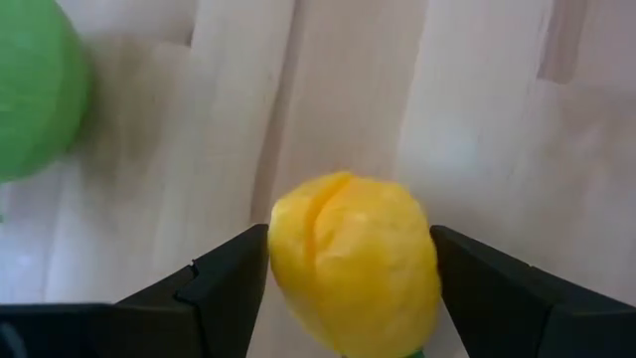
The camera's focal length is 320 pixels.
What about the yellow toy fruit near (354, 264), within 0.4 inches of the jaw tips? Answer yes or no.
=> no
